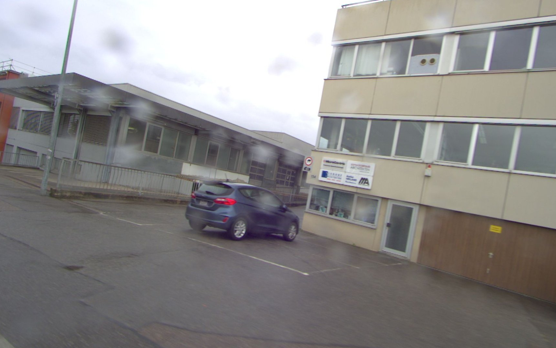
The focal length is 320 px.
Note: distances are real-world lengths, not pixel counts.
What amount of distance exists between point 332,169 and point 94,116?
17435mm

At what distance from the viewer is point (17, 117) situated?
31.7 meters

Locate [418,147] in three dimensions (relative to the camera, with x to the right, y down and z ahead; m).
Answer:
(8.11, -1.47, 18.48)

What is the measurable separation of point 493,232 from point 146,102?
1701 cm

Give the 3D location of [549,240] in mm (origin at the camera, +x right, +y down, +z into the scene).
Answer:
(8337, 1973, 9715)

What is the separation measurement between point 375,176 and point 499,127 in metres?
5.21

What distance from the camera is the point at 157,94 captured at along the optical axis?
21.2 meters

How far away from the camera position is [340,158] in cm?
1406

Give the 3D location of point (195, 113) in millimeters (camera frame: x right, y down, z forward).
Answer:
(-6162, -4324, 24021)

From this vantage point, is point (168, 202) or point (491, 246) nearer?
point (491, 246)

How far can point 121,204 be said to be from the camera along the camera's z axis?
41.2 ft

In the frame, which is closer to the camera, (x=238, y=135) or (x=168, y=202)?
(x=168, y=202)

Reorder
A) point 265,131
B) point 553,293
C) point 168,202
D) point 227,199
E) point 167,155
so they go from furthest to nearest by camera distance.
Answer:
point 265,131 → point 167,155 → point 168,202 → point 553,293 → point 227,199

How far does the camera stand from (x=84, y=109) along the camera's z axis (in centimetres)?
2264

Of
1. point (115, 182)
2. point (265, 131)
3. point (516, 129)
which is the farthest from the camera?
point (265, 131)

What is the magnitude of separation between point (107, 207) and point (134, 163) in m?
10.5

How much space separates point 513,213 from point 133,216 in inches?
476

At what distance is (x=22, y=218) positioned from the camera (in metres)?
7.00

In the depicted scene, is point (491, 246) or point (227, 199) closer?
point (227, 199)

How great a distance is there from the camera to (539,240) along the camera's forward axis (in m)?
9.85

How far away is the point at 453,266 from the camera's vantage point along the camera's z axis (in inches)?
437

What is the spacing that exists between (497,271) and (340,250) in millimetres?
5118

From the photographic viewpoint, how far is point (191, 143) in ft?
79.8
